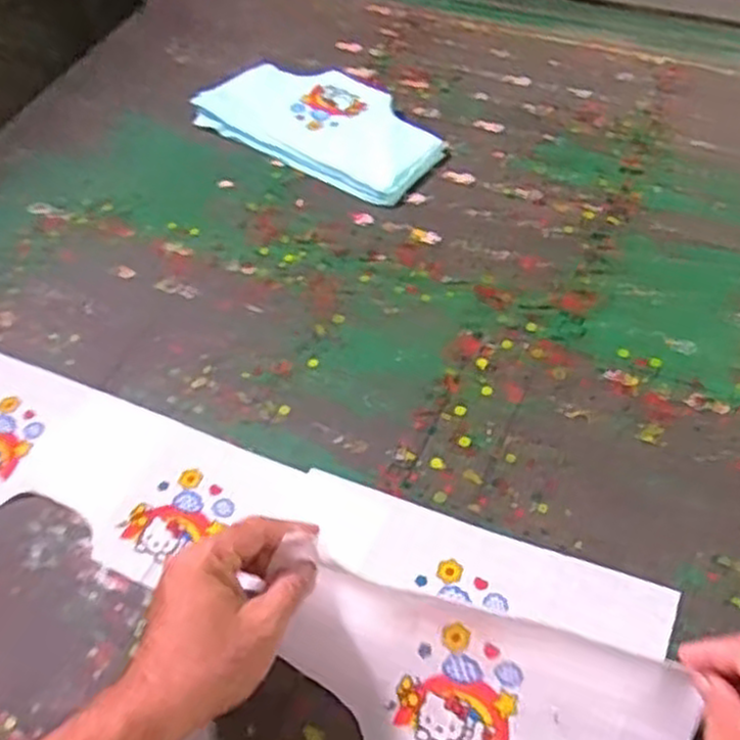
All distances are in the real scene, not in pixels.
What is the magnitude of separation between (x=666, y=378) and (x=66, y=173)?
677mm

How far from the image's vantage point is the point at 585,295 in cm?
73.5

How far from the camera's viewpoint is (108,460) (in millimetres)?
649

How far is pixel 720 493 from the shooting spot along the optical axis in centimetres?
60.4

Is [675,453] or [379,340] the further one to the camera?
[379,340]

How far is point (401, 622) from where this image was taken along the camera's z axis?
519 mm

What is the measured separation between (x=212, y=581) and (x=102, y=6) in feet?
6.149

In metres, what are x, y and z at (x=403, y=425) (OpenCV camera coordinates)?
(0.028, 0.047, 0.659)

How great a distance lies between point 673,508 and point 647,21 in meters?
0.759

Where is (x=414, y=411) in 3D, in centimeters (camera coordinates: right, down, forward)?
(3.8, 3.6, 66.7)

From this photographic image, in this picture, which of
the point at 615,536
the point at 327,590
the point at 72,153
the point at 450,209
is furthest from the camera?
the point at 72,153

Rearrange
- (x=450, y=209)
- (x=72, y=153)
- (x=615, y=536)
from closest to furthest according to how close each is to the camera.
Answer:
(x=615, y=536)
(x=450, y=209)
(x=72, y=153)

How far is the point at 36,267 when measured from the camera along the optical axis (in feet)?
2.619

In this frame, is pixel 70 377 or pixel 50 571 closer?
pixel 50 571

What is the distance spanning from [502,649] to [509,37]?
78.8 cm

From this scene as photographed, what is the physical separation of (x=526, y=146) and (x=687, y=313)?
0.912ft

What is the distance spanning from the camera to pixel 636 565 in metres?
0.572

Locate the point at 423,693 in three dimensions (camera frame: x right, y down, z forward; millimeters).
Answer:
(36, 215, 513)

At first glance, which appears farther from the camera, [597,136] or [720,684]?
[597,136]

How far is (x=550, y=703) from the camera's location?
1.647 feet

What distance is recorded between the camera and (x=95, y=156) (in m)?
0.904

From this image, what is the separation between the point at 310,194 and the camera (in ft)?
2.756

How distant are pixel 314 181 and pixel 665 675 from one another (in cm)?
58.7
